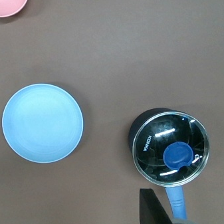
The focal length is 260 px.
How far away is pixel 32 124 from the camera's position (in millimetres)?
632

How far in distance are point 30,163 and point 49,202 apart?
116 millimetres

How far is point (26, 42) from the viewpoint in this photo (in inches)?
23.73

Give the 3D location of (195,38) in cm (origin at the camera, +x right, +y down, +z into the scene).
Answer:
(20.1, -18.0, 64.3)

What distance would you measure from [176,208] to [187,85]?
29.6cm

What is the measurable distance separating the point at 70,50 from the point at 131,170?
13.40 inches

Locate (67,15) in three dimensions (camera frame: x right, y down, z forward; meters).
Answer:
(-0.107, -0.233, 0.603)

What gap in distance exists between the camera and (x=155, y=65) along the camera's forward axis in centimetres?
64.4

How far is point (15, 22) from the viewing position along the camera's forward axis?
1.942 feet

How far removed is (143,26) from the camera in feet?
2.05

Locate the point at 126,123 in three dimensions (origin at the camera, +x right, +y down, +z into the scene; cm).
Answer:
(3.5, 3.0, 66.1)

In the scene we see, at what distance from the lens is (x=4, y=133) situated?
60.3 cm

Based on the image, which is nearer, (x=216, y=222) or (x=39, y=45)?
(x=39, y=45)

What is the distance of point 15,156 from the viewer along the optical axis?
25.32 inches

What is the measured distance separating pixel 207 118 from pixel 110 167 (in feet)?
0.90

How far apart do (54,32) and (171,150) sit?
1.253 feet

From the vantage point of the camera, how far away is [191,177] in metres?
0.59

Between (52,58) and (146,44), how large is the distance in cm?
23.1

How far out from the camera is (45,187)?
2.173 feet
